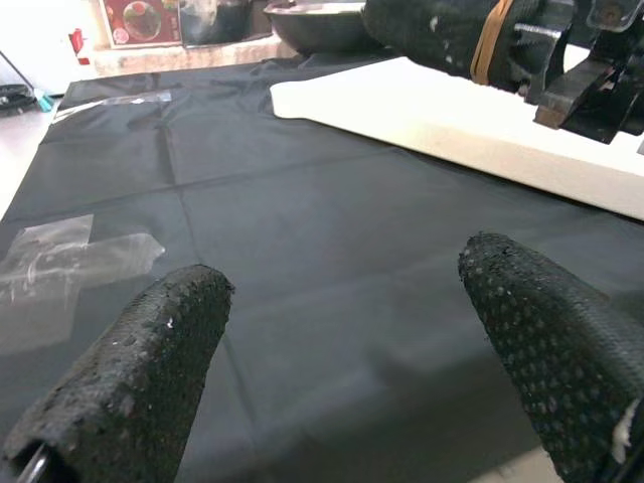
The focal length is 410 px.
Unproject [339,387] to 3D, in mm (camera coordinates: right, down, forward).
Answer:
(6, 75, 210)

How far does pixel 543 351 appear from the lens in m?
0.073

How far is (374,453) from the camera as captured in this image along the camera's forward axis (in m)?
0.210

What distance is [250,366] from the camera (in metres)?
0.221

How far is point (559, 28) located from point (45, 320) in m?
0.294

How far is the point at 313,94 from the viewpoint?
1.733 feet

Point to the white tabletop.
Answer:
(453,112)

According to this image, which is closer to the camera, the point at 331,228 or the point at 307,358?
the point at 307,358

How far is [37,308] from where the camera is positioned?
25.8cm

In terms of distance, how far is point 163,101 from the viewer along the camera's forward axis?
2.091 feet

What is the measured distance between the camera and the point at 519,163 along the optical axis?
36.8 cm

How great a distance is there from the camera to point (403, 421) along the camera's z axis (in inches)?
8.30

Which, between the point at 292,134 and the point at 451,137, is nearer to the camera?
the point at 451,137

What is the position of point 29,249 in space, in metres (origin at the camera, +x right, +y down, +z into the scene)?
(-0.230, 0.005, 0.313)

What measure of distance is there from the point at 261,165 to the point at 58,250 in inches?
8.01

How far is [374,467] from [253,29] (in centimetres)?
122.8

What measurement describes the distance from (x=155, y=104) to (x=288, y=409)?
57.6 cm

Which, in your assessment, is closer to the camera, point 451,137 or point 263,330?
point 263,330
